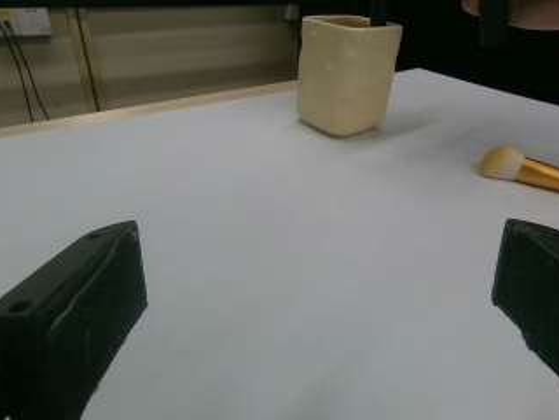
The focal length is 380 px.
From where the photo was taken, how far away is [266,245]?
9.85 inches

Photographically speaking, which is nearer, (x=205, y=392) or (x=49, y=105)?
(x=205, y=392)

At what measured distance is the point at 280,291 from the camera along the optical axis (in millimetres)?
217

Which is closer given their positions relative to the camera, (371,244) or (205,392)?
(205,392)

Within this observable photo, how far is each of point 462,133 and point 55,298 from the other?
459 millimetres

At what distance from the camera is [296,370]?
176 mm

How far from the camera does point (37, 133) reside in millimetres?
376

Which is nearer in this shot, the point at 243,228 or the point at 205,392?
the point at 205,392

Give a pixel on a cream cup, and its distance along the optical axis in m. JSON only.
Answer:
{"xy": [346, 74], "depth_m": 0.362}

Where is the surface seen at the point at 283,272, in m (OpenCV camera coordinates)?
(0.003, 0.038, 0.230)

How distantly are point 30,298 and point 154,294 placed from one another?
0.513ft

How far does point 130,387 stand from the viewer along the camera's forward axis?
16.6 centimetres

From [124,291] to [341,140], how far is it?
1.137ft

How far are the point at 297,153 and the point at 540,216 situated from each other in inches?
8.31

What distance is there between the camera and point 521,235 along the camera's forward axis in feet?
0.270

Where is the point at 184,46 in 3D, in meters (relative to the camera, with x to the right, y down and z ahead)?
(-0.387, -0.666, 1.543)

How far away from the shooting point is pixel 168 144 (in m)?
0.373

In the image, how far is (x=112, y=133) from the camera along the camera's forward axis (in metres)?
0.387
